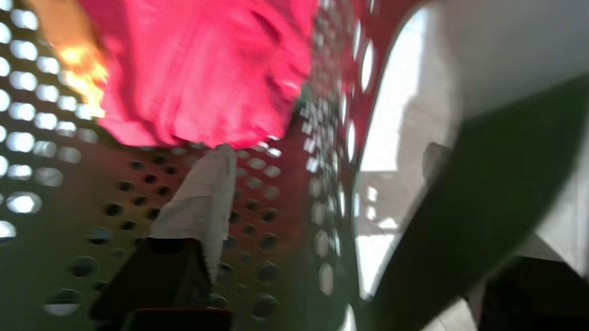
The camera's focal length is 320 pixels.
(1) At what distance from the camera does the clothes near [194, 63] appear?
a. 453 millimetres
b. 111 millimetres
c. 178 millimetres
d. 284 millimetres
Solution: d
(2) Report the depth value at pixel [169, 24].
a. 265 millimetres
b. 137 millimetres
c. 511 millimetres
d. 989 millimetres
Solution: a
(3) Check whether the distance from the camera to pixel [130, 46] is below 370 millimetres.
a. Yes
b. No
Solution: a
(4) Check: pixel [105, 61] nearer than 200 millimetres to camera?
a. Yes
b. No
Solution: b
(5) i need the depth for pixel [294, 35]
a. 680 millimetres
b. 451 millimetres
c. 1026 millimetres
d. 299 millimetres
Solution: d
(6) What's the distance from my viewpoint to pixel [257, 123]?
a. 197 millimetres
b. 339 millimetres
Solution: b
